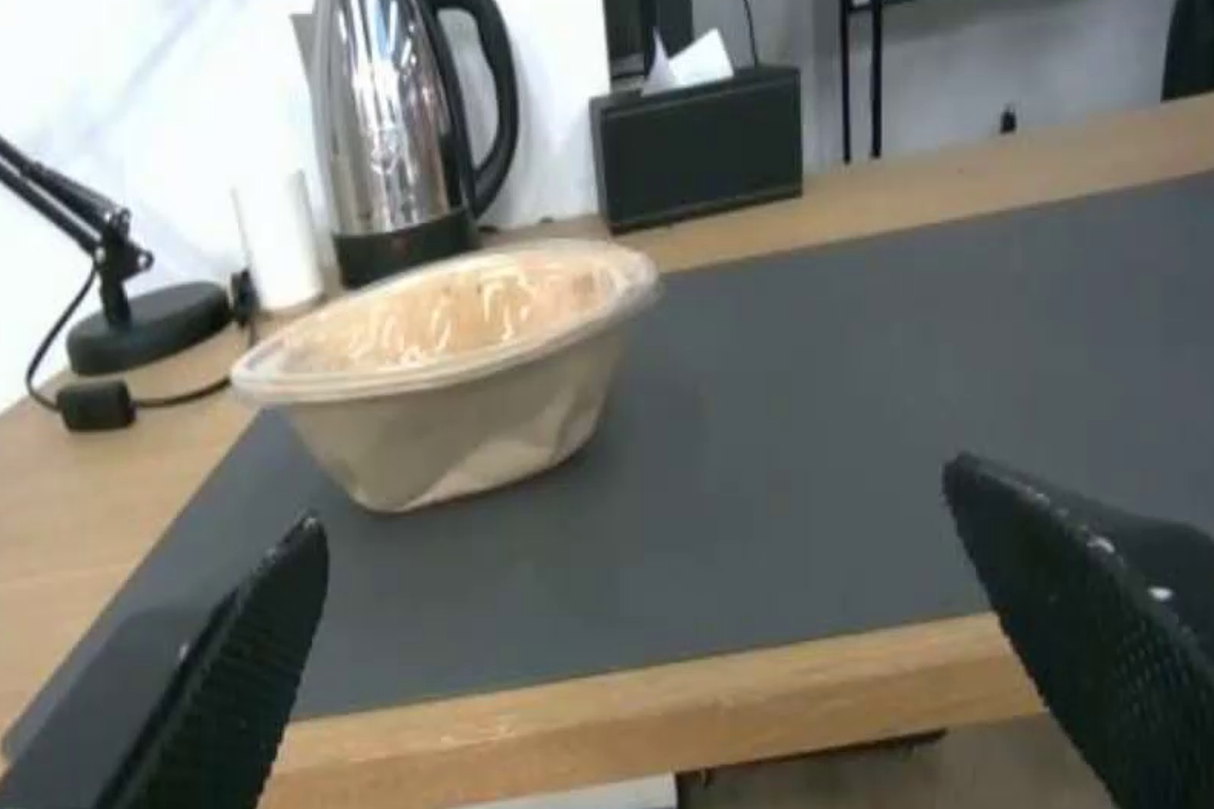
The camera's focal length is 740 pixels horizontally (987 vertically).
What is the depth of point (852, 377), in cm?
39.7
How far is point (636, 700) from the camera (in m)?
0.24
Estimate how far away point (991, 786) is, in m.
1.22
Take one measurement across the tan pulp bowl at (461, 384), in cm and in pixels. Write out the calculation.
True span ≈ 12.4 cm
Edge pixels: (426, 266), (492, 487)
Span in pixels = √((492 - 426)² + (487 - 266)²) = 231 px
